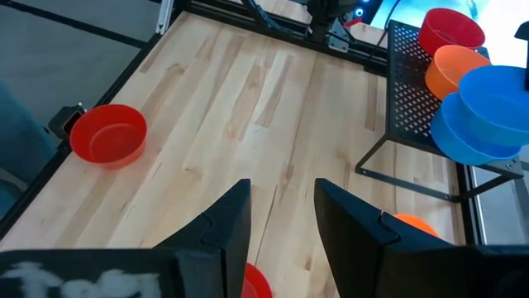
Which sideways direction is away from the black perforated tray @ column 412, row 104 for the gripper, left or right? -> left
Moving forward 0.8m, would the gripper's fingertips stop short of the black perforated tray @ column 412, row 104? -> no
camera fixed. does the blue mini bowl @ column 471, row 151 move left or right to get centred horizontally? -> left
